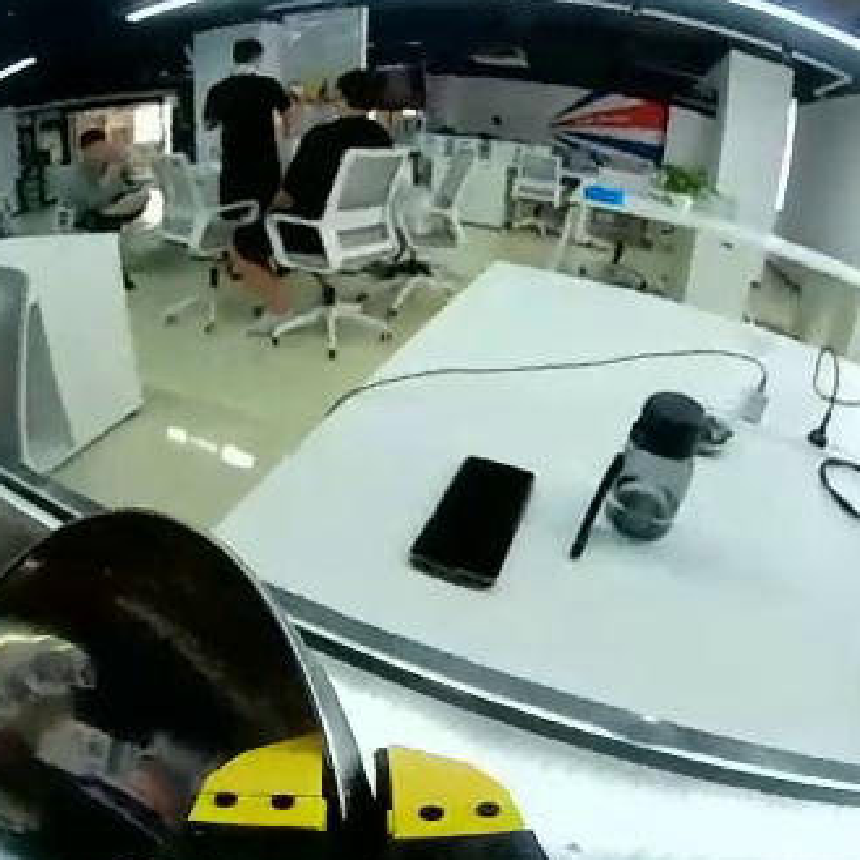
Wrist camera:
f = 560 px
The phone is roughly 0.08 meters across.
Of the plant seen at [683, 181] and the phone, the one in front from the camera's view is the phone.
The vector from the phone seen at [466, 534] to the plant seen at [683, 181] has a length of 3.99 meters.
